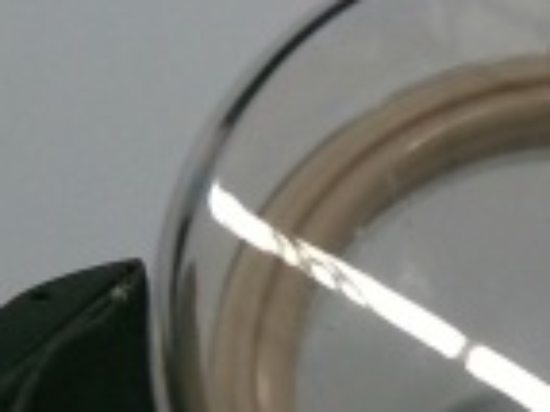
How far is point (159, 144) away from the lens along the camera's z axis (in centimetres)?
23.4

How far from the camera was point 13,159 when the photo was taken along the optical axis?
0.241 meters

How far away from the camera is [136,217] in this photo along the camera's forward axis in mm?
220

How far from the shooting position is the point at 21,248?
0.726 ft

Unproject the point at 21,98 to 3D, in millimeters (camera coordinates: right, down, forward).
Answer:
(-67, -29, 256)

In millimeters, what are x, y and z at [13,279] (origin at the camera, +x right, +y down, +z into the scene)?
(-59, 17, 216)

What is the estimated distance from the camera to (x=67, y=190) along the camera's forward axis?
0.230 meters

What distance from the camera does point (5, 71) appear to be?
0.264 meters

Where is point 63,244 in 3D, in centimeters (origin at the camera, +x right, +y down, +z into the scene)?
(-4.9, 1.0, 21.9)

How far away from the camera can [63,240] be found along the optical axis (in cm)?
22.0

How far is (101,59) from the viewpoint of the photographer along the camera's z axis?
0.855 ft

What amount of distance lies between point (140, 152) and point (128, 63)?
36 millimetres

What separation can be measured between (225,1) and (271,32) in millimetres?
21

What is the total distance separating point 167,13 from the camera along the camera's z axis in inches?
10.57
